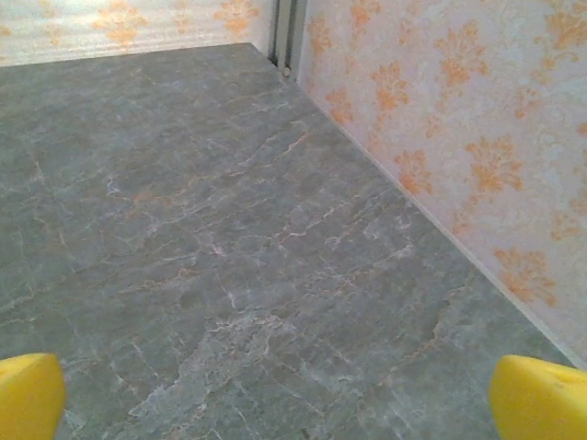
Question: Pick the farther one: the spot at (228, 197) or the spot at (402, 310).
Answer: the spot at (228, 197)

Question: Which sits closer to the camera, the spot at (112, 140) or the spot at (268, 417), in this frame?
Answer: the spot at (268, 417)

Question: What's the as-the-crow-flies distance from the spot at (228, 197) to the spot at (268, 417)?
Answer: approximately 172 millimeters

